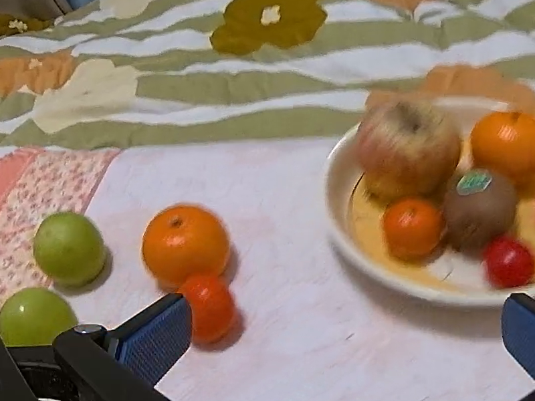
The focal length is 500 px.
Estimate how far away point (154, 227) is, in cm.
30.2
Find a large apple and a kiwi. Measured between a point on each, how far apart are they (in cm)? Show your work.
Large apple: at (408, 144), depth ≈ 31.1 cm
Kiwi: at (482, 199), depth ≈ 29.2 cm
Offset across the image ≈ 5.5 cm
Depth offset = 31.1 - 29.2 = 1.9 cm
Straight-line distance = √(offset across the image² + depth offset²) = √(5.5² + 1.9²) = 5.8 cm
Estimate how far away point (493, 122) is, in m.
0.34
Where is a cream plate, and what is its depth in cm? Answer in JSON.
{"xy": [449, 271], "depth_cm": 30.1}
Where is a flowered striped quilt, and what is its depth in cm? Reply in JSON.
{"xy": [185, 60], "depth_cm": 94.8}
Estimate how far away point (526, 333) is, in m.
0.11
